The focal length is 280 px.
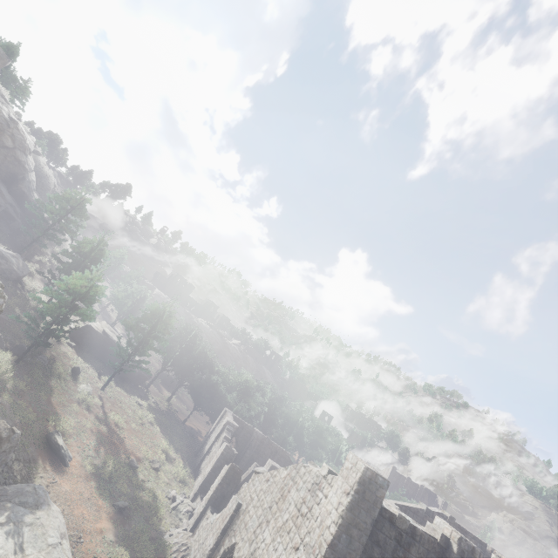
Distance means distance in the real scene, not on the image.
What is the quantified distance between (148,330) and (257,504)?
21.0m

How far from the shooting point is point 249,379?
49.4 meters

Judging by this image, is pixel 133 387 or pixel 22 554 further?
pixel 133 387

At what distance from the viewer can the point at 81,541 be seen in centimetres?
1511

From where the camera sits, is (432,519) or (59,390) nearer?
(432,519)

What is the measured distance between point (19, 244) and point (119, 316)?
61.1ft

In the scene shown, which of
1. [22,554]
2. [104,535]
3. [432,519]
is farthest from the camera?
[432,519]

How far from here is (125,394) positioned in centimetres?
3406

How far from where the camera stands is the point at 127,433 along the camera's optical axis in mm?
27125

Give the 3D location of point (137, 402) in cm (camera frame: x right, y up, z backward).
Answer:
(-1774, -1545, -3494)

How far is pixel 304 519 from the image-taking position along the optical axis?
12.4 metres

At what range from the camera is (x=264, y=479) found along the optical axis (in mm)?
17531

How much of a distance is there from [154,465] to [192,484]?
5.41 metres

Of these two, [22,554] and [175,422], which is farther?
[175,422]

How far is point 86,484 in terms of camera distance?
730 inches

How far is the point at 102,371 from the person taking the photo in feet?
106

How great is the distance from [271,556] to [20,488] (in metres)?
12.4

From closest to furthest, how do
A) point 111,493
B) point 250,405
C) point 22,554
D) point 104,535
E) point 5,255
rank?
point 22,554 → point 104,535 → point 111,493 → point 5,255 → point 250,405

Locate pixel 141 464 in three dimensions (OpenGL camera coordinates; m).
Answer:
(-12.29, -16.58, -24.97)

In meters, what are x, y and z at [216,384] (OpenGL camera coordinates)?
(-10.05, -17.07, -44.97)

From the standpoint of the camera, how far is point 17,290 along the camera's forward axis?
1187 inches

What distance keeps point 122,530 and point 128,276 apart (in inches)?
2110

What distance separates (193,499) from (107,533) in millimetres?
10628
